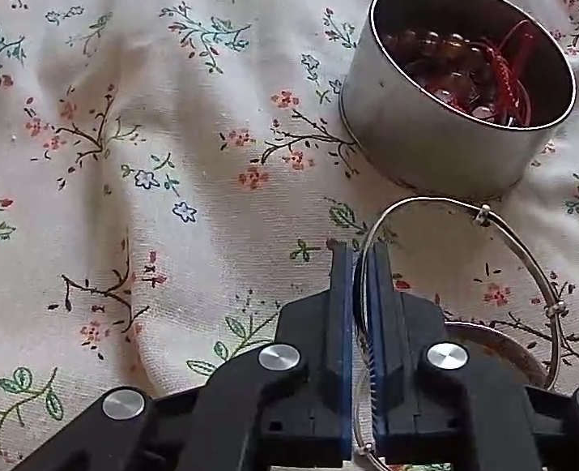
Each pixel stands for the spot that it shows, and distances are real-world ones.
The distance separating pixel (79, 177) and pixel (377, 59) is roughly 13.5 cm.
The z-distance from the camera to pixel (471, 262) is 18.5 cm.
The z-distance from the camera to pixel (12, 129) is 21.1 cm.
When pixel (242, 418) and pixel (338, 139) are compared by distance to the camera, the closer is pixel (242, 418).
The camera's distance to pixel (377, 59) comes out to 17.9 cm.
